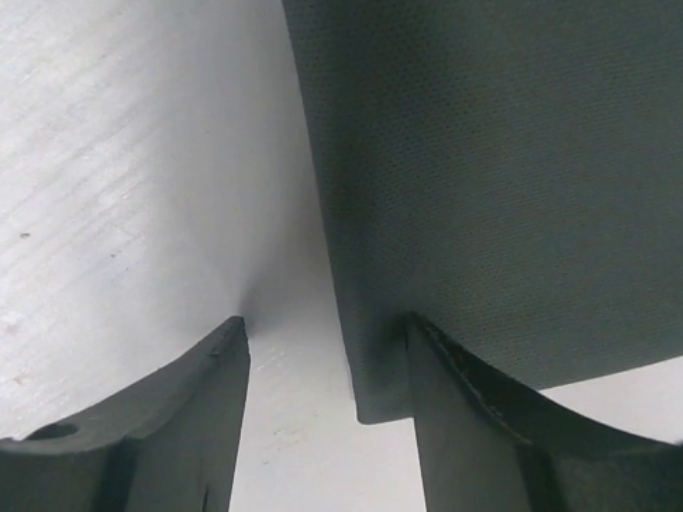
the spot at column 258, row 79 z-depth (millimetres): 120
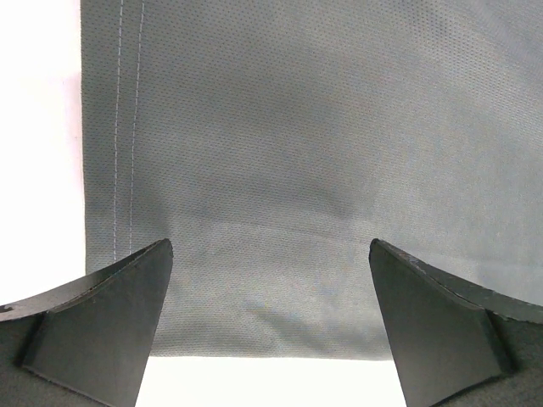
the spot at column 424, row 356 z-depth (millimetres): 96
